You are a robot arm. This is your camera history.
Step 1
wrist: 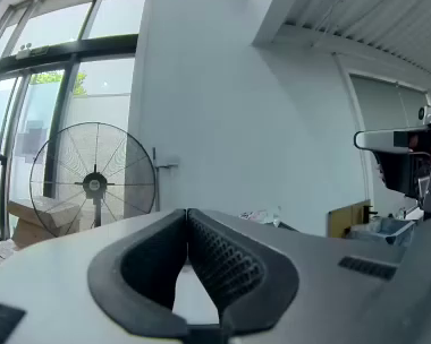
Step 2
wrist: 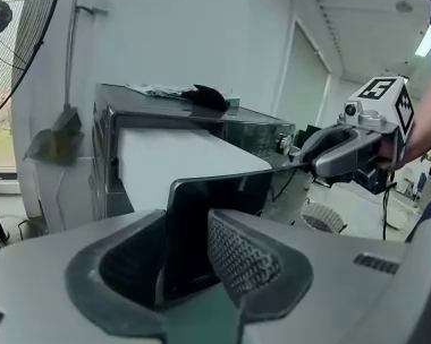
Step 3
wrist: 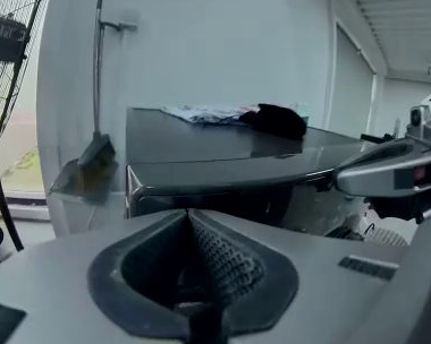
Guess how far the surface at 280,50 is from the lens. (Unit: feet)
Its depth is about 3.5 ft.

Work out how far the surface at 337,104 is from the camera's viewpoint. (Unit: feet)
Its depth is about 6.7 ft.

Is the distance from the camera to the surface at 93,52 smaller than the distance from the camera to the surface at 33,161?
yes

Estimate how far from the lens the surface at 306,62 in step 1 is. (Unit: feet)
Its depth is about 5.3 ft.

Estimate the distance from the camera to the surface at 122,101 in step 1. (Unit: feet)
It's about 5.1 ft away.

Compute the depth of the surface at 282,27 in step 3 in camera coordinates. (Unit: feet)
Estimated at 3.2 ft.

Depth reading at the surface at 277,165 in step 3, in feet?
That's 0.5 ft.

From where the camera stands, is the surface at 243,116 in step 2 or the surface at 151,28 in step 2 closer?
That would be the surface at 243,116 in step 2.

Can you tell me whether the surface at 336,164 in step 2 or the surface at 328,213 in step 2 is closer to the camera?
That's the surface at 336,164 in step 2.

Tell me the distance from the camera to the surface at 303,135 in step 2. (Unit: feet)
Maybe 11.0 ft.

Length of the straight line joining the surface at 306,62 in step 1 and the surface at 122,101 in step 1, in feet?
roughly 7.0 ft

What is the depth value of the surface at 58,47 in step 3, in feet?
Roughly 1.2 ft.

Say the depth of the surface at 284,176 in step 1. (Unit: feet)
Roughly 5.0 ft.

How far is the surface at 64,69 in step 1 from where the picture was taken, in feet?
That's 4.4 ft.

